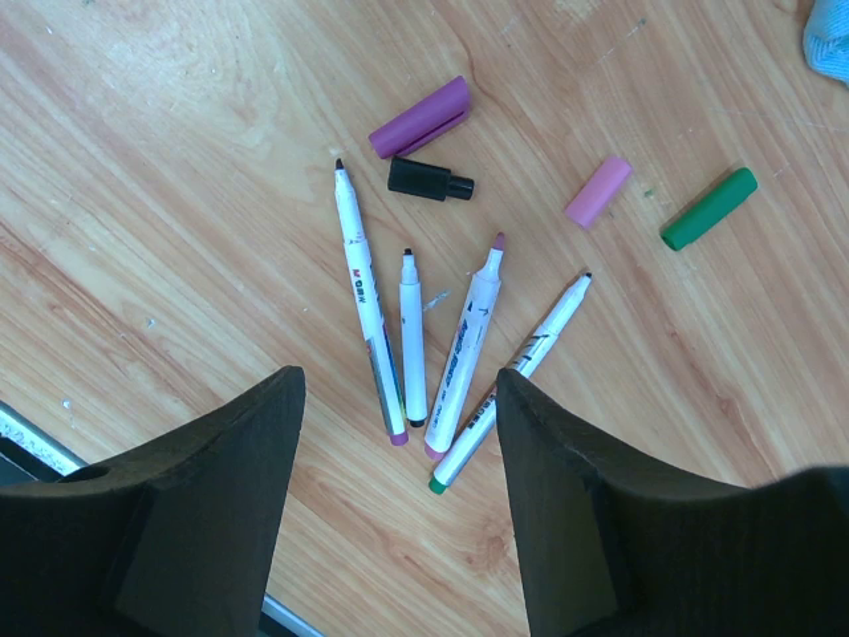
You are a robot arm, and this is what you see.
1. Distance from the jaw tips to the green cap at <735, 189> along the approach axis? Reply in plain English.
The forward distance from the fingertips along the gripper's axis to the green cap at <735, 189> is 9.9 centimeters.
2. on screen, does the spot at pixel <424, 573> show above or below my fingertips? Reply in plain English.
In the shot, the spot at pixel <424, 573> is below the fingertips.
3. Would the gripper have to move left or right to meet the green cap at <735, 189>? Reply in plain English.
In this image, the green cap at <735, 189> sits on the gripper's right.
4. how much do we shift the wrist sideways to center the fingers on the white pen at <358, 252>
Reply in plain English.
In the left-right direction, the white pen at <358, 252> is displaced from the claw by 1.9 centimeters left.
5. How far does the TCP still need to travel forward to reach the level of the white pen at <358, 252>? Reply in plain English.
In the gripper's forward direction, the gap from the tips to the white pen at <358, 252> measures 7.5 centimeters.
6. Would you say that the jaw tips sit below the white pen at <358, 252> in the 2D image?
Yes.
